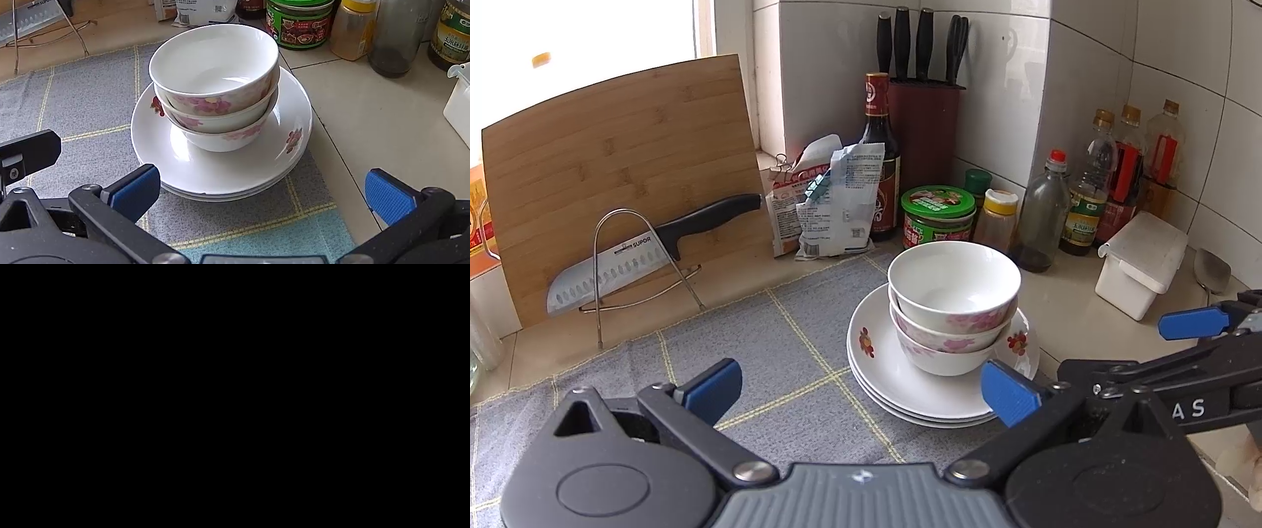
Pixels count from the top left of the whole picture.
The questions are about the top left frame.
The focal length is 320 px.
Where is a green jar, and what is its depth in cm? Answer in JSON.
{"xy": [298, 12], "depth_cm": 41.2}
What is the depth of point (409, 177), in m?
0.306
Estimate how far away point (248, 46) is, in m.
0.297
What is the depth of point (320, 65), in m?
0.434
